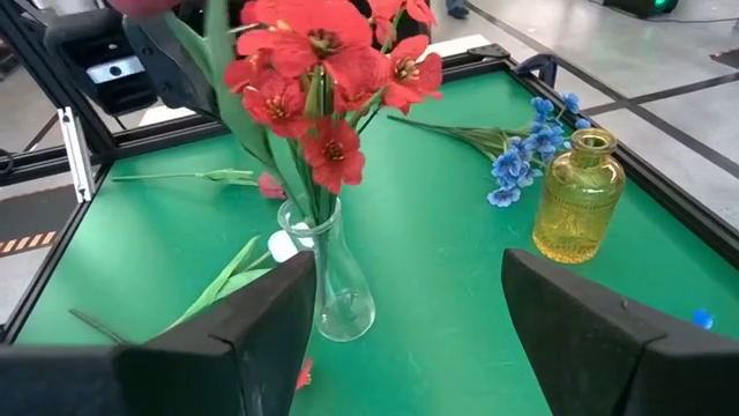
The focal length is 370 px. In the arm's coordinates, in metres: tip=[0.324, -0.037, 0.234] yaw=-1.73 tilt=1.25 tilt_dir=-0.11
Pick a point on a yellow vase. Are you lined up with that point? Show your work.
Yellow vase: at (583, 178)
Going straight down, the gripper lands: below the picture
Gap right in the picture ≈ 0.161 m
Gap up in the picture ≈ 0.192 m
Picture right, in the arm's axes = (cos(yaw), sin(yaw)) = (cos(-1.73), sin(-1.73)) = (-0.159, -0.987)
Picture up, in the arm's axes = (-sin(yaw), cos(yaw)) = (0.987, -0.159)
Move = gap right * picture right + gap up * picture up = 0.161 * (-0.159, -0.987) + 0.192 * (0.987, -0.159) = (0.164, -0.189) m
Target = tip + move = (0.324, -0.037) + (0.164, -0.189) = (0.488, -0.226) m
Length of the move = sqrt(0.164^2 + (-0.189)^2) = 0.250 m
Lined up (within 0.02 m)? 0.250 >= 0.02, so no
